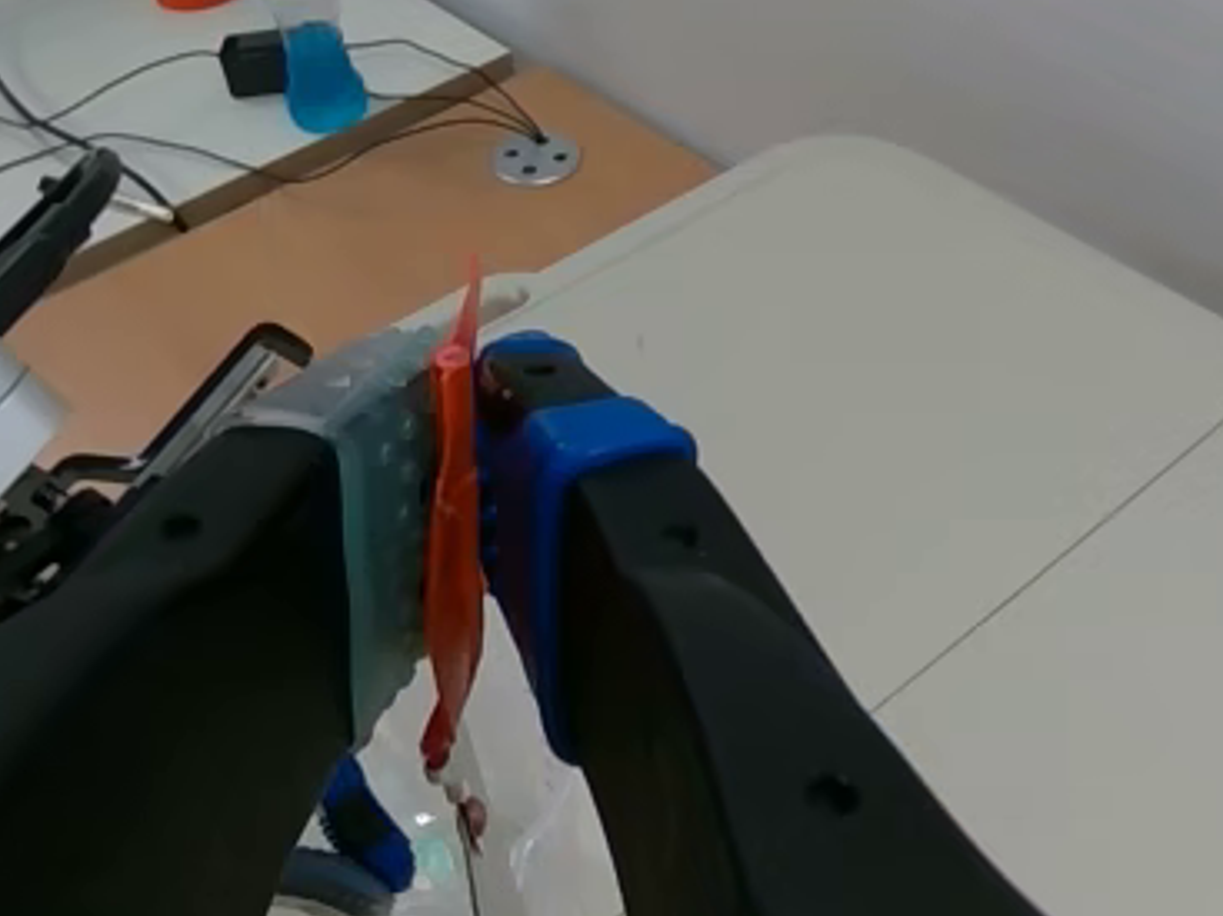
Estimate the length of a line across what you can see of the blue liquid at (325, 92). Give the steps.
True size ≈ 9.0 cm
Edges: (322, 23), (328, 130)
Size in the image = sqrt((328 - 322)^2 + (130 - 23)^2) = 107 px
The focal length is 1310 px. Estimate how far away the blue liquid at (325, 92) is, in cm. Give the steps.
Depth = focal length * true size / size in the image = 1310 * 9.0 / 107 = 110.2 cm
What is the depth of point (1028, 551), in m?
0.50
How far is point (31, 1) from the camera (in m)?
1.36
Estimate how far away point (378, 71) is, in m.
1.20
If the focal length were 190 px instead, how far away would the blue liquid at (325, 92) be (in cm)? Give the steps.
Depth = focal length * true size / size in the image = 190 * 9.0 / 107 = 16.0 cm
